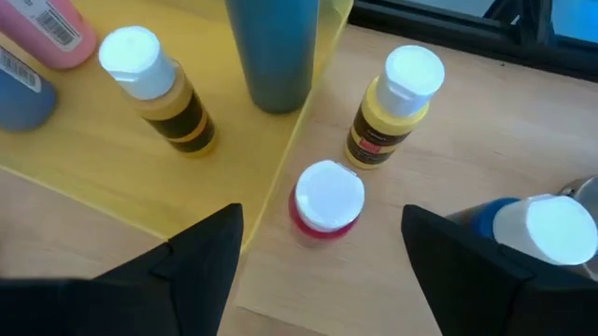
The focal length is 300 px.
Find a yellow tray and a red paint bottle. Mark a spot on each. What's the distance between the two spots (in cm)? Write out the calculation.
Yellow tray: pixel (113, 177), depth ≈ 22.1 cm
Red paint bottle: pixel (327, 198), depth ≈ 11.8 cm
Offset across the image ≈ 14.6 cm
Depth offset = 22.1 − 11.8 = 10.3 cm
Straight-line distance = √(offset across the image² + depth offset²) = √(14.6² + 10.3²) = 17.9 cm
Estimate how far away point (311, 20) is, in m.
0.16
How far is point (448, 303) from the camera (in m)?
0.08
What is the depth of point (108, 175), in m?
0.22
